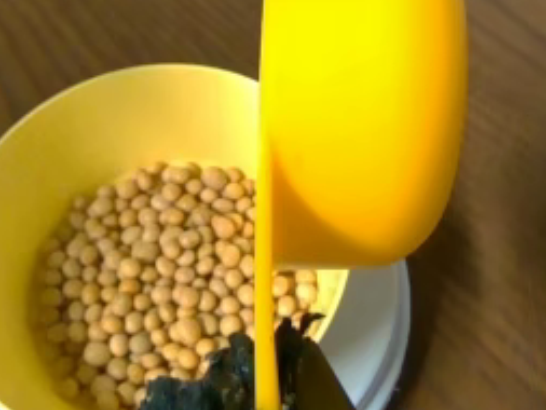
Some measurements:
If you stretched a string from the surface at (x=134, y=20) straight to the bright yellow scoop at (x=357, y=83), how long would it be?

Looks like 28.2 centimetres.

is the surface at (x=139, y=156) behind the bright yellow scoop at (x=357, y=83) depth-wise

Yes.

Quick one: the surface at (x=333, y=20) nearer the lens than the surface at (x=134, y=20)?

Yes.

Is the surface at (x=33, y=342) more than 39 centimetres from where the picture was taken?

No.

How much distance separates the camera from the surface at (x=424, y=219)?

I'd estimate 10.8 centimetres.

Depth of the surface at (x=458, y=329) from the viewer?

Close to 26.5 centimetres.

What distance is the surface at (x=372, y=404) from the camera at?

Depth: 22.9 centimetres.

